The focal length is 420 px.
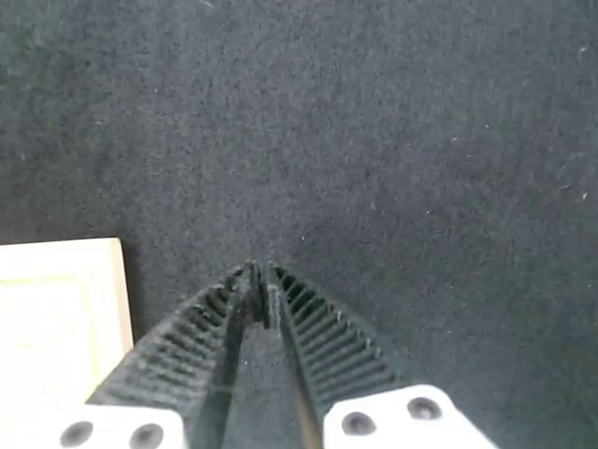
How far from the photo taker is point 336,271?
145 mm

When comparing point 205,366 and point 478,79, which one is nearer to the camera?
point 205,366

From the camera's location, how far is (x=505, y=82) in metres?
0.14

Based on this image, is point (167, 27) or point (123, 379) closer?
point (123, 379)

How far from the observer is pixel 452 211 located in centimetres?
14.3

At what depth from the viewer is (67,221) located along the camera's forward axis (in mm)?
144

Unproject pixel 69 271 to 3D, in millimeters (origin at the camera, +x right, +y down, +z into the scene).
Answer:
(-75, 18, 142)

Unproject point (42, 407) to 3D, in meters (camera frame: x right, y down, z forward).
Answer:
(-0.087, 0.065, 0.147)

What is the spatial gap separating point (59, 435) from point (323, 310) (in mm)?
61

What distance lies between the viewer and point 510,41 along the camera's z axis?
0.14 meters

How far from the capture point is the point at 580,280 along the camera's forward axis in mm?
145

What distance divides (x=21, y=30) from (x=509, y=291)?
18.5 centimetres

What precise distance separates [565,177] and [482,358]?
0.07 m

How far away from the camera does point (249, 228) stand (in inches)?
5.67

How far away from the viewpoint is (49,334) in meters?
0.14

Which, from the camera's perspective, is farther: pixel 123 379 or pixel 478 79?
pixel 478 79

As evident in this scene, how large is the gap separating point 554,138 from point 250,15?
0.11m

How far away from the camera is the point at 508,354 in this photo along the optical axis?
0.15 metres

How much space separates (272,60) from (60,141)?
2.97 inches

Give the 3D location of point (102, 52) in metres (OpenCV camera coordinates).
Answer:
(-0.063, -0.054, 0.139)

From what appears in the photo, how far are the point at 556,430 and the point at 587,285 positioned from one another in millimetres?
53
